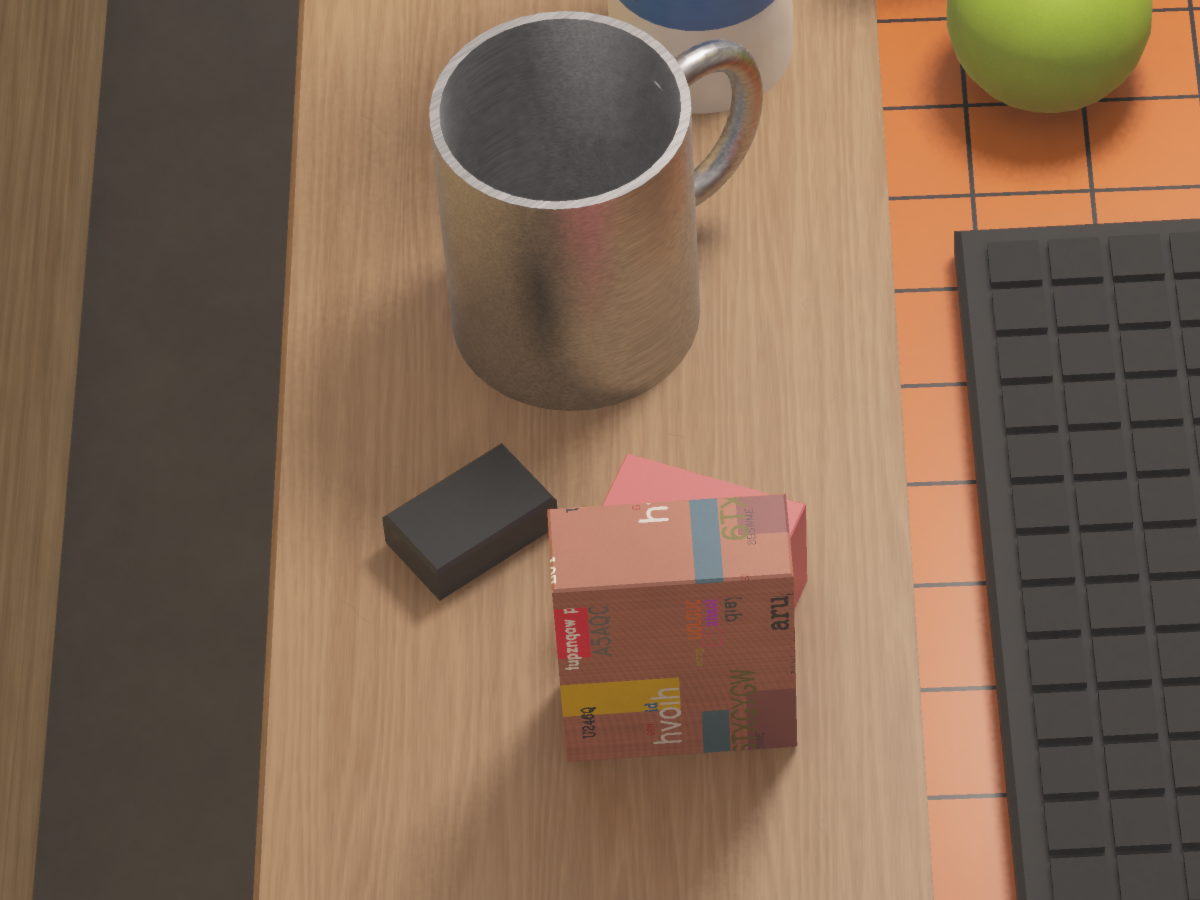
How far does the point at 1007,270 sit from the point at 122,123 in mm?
1380

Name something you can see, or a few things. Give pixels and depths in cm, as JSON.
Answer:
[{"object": "block", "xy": [469, 521], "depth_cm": 149.2}, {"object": "mug", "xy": [591, 261], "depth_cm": 147.8}]

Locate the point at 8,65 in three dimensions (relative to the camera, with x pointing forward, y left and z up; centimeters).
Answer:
(252.5, 30.2, 19.6)

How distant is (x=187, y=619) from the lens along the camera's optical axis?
2.637 meters

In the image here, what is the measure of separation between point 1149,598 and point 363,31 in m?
0.347

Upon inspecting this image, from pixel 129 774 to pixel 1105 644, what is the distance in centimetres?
119.9

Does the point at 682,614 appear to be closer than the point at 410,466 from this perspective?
Yes

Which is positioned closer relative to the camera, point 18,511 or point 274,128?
point 18,511

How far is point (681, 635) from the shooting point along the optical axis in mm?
1407

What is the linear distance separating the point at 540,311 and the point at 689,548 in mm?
132

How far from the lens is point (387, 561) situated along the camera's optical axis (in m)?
1.503

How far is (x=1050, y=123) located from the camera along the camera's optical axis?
159.7 centimetres

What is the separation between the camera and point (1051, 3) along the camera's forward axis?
1553 millimetres

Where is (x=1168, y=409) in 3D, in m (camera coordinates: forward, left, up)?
(1.503, -0.173, 0.012)

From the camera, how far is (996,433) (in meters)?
1.504

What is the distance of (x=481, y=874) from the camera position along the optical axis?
143.4 centimetres

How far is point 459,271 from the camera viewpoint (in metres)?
1.510

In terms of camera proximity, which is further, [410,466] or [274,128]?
[274,128]
